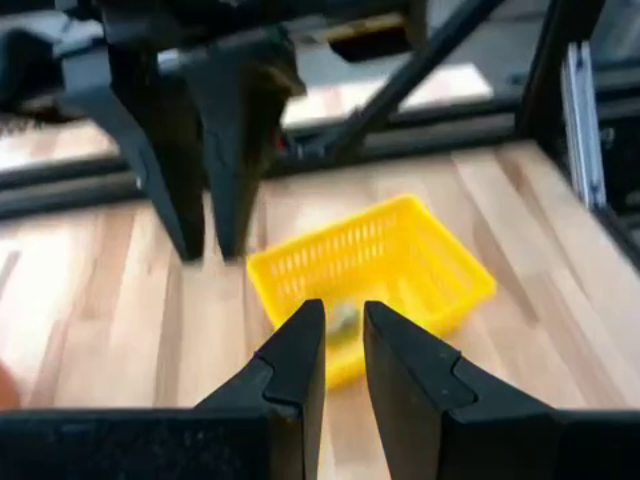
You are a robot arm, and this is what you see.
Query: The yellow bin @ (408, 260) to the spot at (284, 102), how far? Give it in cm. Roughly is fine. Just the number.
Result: 23
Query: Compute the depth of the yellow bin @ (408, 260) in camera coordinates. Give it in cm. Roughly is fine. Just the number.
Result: 38
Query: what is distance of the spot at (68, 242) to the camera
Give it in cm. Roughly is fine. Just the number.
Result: 44
